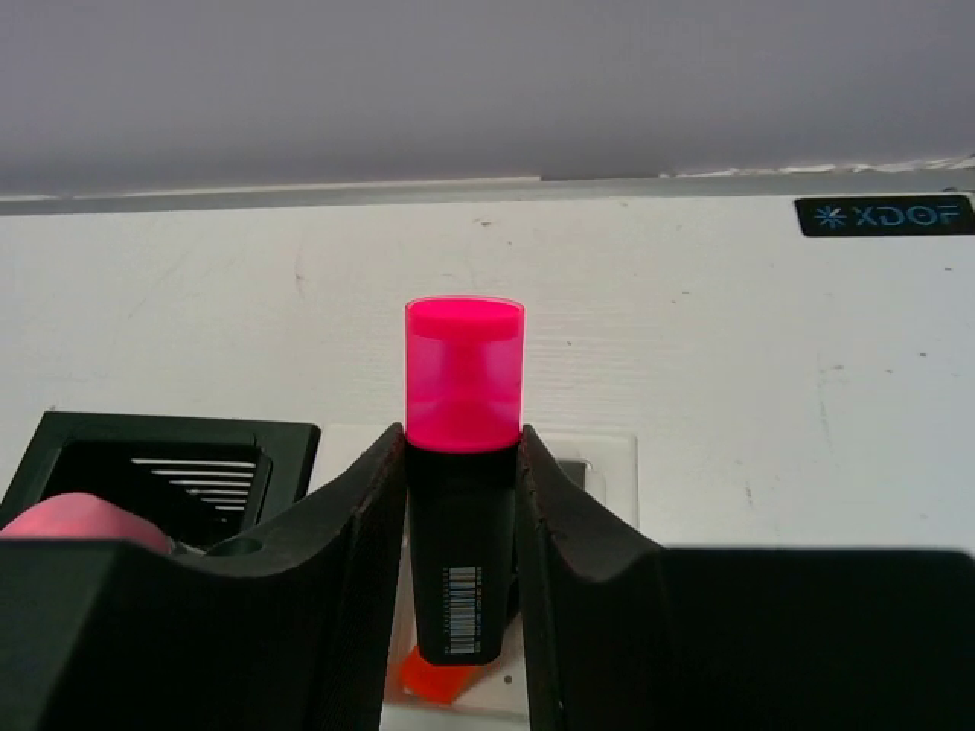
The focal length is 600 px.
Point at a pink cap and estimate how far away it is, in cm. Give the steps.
Location: (465, 341)
Endpoints: (465, 297), (465, 451)
Span in the image = 451 − 297 = 154 px
Real span ≈ 3.4 cm
Distance = focal length × real span / span in the image = 600 × 3.4 / 154 = 13.2 cm
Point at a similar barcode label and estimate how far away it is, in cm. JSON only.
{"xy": [462, 579], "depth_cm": 14.9}
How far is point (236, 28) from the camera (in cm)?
36.0
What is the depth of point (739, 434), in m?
0.322
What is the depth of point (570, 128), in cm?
41.6
